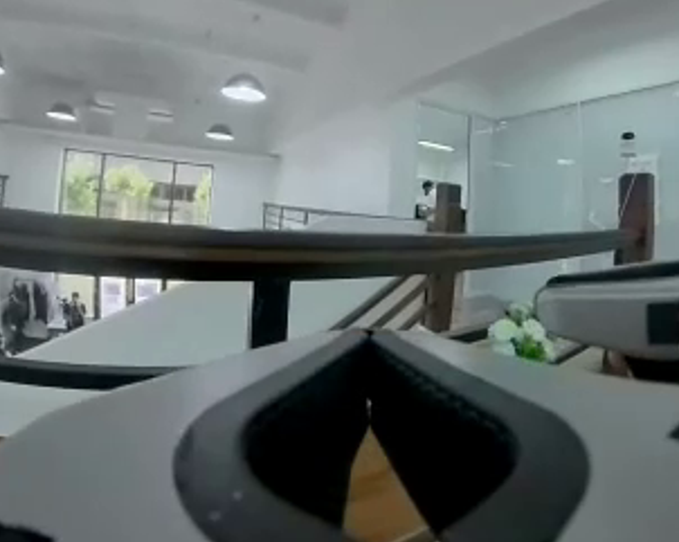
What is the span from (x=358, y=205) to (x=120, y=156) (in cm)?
458.2

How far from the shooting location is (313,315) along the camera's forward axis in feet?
7.400

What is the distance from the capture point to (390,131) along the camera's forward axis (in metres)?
3.445

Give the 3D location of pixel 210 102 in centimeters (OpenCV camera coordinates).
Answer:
(-247.7, -300.9, 556.2)

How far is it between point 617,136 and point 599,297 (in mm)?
3922

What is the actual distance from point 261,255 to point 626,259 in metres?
1.491

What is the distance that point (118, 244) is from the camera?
426 millimetres

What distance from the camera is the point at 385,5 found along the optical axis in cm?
294.0

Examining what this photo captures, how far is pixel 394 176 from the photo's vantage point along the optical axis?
11.689 ft

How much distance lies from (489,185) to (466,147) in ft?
2.037

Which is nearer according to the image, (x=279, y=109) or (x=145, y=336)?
(x=145, y=336)

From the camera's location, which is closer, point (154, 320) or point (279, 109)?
point (154, 320)

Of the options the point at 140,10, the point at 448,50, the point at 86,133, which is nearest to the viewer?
the point at 448,50

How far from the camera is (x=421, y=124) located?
381.2 cm

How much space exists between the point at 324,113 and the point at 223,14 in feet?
6.614

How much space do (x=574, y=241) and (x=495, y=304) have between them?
135.51 inches

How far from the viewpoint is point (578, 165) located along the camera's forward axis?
10.282ft

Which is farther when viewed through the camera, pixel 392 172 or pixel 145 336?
pixel 392 172

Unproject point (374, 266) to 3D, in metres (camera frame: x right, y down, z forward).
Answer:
(0.061, -0.007, 0.607)

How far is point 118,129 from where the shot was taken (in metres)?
5.068

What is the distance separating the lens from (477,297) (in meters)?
4.314

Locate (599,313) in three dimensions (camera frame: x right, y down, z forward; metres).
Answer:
(0.116, 0.026, 0.136)

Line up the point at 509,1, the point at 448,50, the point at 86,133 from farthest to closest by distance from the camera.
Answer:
the point at 86,133 → the point at 448,50 → the point at 509,1
